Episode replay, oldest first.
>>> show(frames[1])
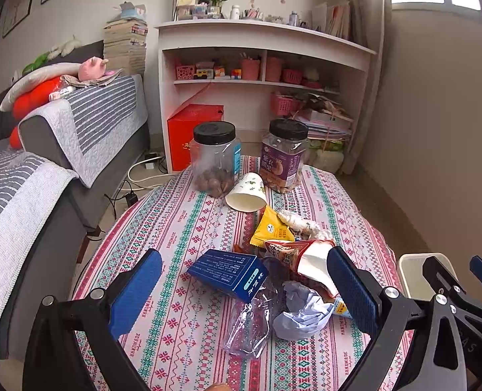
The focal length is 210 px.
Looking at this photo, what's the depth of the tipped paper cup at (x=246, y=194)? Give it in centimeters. 42.7 centimetres
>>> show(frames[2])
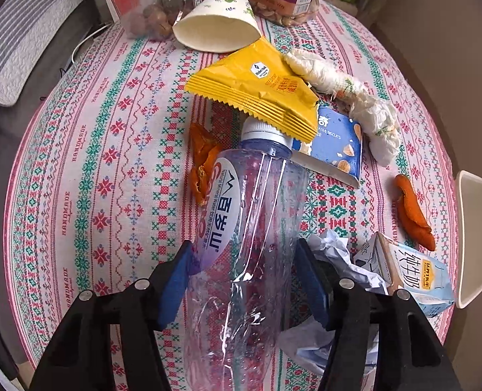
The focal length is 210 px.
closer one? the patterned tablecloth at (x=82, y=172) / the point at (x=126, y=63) the patterned tablecloth at (x=82, y=172)
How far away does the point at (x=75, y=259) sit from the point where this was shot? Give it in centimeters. 13.1 centimetres
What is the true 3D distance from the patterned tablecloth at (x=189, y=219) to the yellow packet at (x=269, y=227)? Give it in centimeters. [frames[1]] 17.4 centimetres
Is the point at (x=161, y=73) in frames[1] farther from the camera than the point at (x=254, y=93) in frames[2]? yep
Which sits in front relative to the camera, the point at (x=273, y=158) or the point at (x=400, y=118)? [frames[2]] the point at (x=273, y=158)
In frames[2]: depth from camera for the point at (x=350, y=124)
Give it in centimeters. 15.2 centimetres
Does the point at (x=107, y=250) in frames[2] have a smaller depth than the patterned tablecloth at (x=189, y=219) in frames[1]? yep
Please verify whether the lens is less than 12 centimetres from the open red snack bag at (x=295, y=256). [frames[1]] nope
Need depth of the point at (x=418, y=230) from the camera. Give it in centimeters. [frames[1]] 62.9 centimetres
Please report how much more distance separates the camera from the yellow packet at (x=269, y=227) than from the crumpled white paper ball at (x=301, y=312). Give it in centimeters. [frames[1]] 16.1 centimetres
